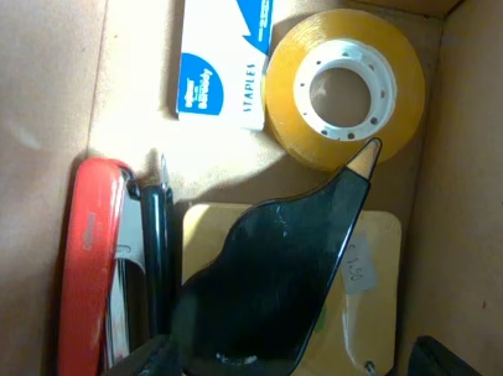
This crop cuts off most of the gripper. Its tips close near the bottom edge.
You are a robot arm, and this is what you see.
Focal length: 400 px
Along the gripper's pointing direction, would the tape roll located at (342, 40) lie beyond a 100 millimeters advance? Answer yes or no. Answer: No.
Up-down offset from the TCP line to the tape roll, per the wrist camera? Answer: Up 66 millimeters.
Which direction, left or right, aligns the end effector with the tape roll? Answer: Right.
